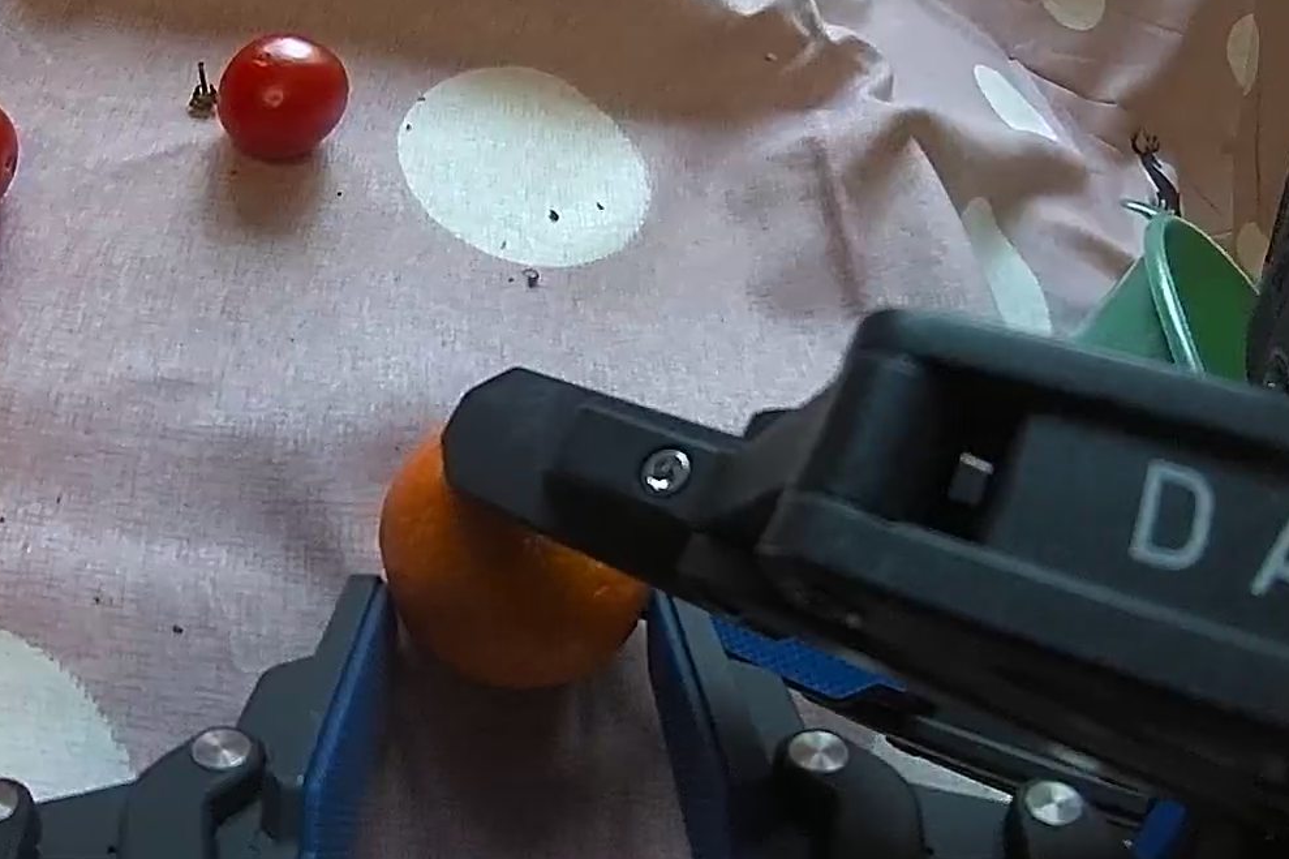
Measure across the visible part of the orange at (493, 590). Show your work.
True size ≈ 3.9 cm
Endpoints: (382, 506), (600, 670)
Size in pixels = √((600 - 382)² + (670 - 506)²) = 273 px
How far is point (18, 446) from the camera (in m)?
0.117
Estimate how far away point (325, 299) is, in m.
0.155
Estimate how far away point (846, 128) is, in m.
0.212
